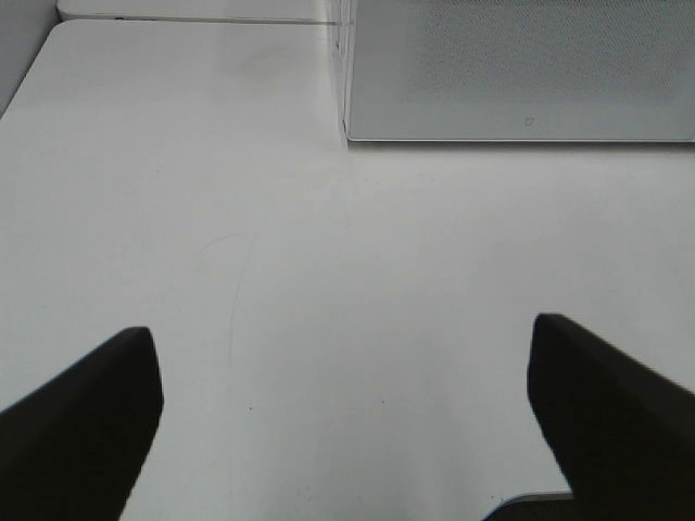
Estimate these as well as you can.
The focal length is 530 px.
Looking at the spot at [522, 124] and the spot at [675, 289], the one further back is the spot at [522, 124].
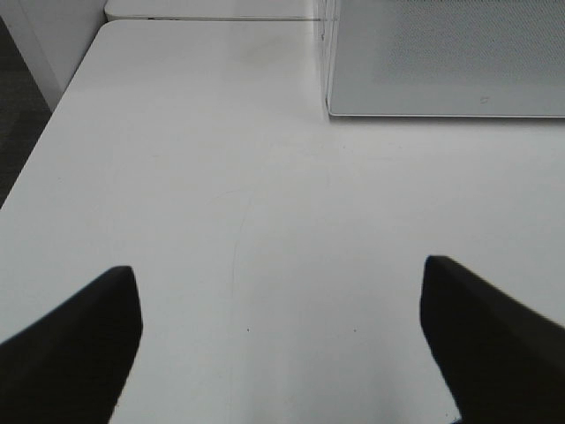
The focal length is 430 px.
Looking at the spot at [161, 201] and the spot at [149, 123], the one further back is the spot at [149, 123].
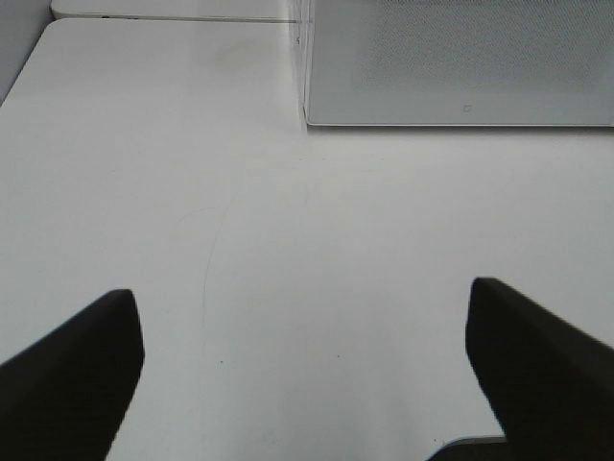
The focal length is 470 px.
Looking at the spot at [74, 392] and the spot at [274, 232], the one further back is the spot at [274, 232].
